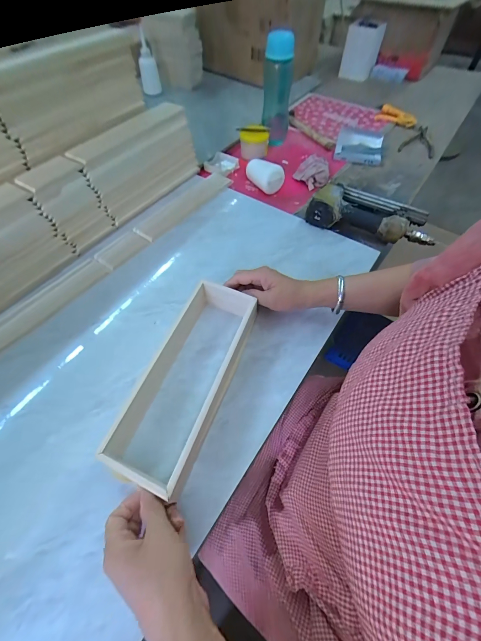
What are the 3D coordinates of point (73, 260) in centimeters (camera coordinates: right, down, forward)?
(-33.1, -11.9, 55.1)

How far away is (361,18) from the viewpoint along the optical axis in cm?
102.2

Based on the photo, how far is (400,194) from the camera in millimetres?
681

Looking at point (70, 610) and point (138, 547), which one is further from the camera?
point (70, 610)

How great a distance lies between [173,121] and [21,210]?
35.1 cm

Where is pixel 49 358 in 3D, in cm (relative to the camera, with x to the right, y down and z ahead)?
(-29.7, 5.8, 43.3)

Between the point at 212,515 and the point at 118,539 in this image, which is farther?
the point at 212,515

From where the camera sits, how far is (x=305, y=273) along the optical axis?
0.567 meters

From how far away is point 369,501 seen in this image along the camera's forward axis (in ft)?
0.555

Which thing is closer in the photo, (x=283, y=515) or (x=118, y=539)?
(x=118, y=539)

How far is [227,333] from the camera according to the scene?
0.470m

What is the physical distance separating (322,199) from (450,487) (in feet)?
1.801

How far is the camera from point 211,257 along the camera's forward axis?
55.4 centimetres

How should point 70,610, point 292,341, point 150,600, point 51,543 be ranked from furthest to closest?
1. point 292,341
2. point 51,543
3. point 70,610
4. point 150,600

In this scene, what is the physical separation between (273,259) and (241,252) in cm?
6.7

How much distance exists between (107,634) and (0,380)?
347 millimetres

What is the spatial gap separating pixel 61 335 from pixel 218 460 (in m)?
0.321

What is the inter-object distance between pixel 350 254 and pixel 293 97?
29.60 inches

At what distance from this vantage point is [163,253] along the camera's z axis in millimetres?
558

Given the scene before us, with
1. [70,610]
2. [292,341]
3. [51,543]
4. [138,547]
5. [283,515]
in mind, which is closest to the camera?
[138,547]

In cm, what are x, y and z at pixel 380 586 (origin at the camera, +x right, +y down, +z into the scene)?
(7.4, 14.1, 14.8)

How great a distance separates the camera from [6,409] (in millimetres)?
392

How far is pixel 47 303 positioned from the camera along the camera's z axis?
0.480 m
